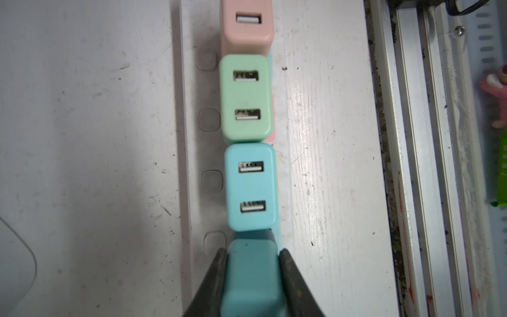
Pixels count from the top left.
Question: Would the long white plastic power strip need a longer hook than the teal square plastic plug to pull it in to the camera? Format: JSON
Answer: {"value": "yes"}

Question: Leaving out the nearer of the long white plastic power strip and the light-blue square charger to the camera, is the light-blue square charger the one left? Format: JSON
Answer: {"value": "no"}

